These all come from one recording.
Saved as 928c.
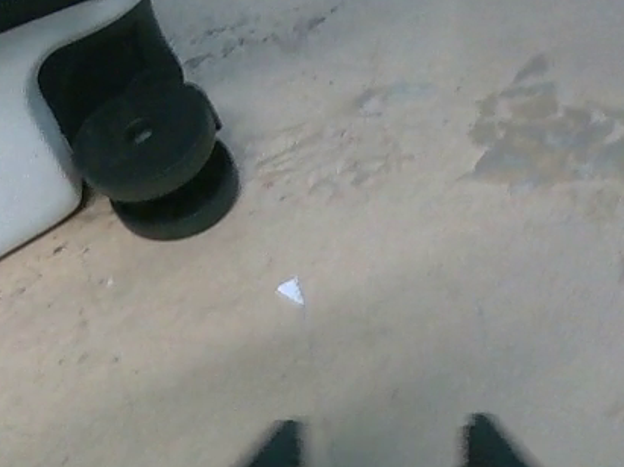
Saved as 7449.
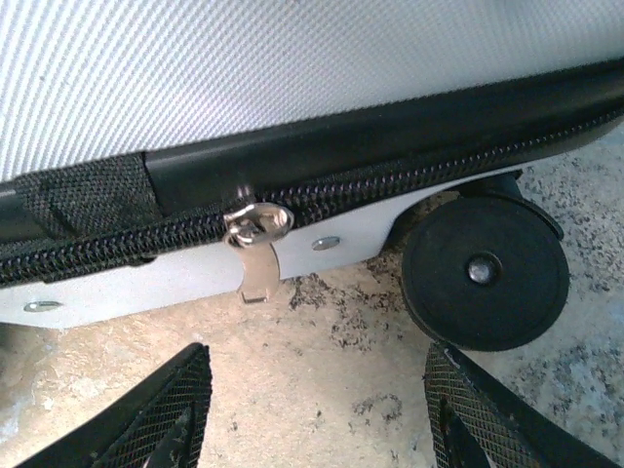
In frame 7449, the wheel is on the right.
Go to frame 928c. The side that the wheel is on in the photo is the left.
